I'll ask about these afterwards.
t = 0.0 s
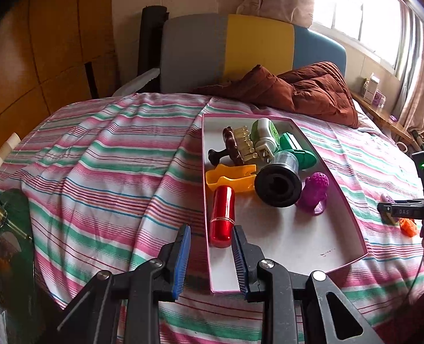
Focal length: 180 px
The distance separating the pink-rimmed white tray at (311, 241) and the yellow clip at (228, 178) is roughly 13 cm.
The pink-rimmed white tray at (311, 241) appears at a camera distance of 18 cm.
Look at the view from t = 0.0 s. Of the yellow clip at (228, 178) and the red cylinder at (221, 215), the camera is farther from the yellow clip.
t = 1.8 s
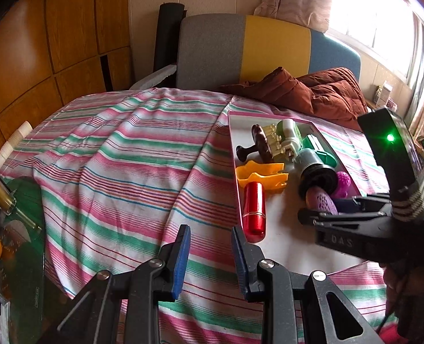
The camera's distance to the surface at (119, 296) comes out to 5 cm.
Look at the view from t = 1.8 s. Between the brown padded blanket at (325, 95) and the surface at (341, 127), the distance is 11 cm.
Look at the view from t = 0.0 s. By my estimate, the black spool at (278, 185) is 20 cm from the camera.
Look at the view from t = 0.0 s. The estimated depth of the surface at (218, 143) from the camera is 30 cm.
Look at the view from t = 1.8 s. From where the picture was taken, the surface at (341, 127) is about 42 cm away.
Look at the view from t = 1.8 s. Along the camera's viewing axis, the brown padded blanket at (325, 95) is 42 cm out.
